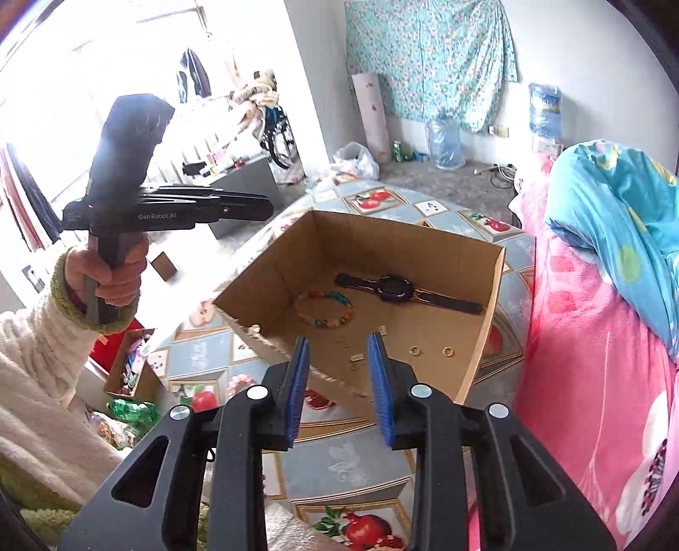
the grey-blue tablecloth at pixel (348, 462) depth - 9.2 inches.
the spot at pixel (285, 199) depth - 72.8 inches.
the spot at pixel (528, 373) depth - 9.5 inches.
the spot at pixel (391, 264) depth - 15.1 inches.
